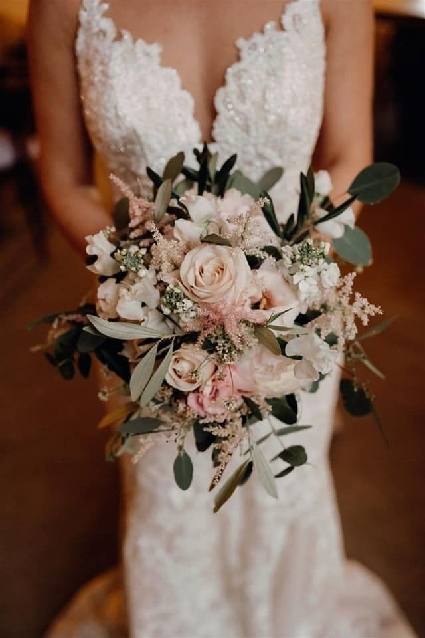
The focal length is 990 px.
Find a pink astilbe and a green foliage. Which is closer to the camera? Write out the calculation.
Pink astilbe: at (228, 321), depth ≈ 95.7 cm
Green foliage: at (263, 470), depth ≈ 106.1 cm
Depths: 95.7 < 106.1
Answer: pink astilbe
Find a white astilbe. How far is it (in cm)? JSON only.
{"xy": [344, 311], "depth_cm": 100.9}
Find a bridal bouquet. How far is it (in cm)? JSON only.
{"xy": [222, 313], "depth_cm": 95.9}
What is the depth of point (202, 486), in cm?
139.1
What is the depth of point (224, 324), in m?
0.968
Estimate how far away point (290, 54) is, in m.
1.219
